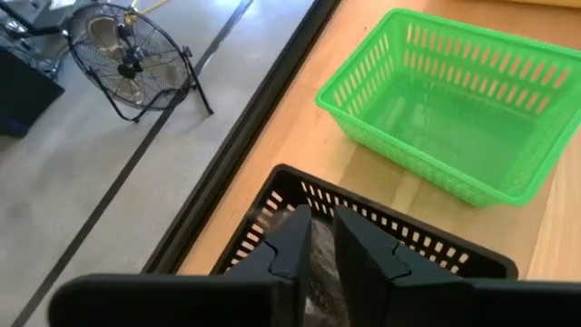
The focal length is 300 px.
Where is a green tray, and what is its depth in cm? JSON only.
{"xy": [452, 94], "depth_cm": 25.7}
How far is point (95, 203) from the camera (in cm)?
156.6
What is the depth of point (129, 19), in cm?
131.7
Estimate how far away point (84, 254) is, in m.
1.434
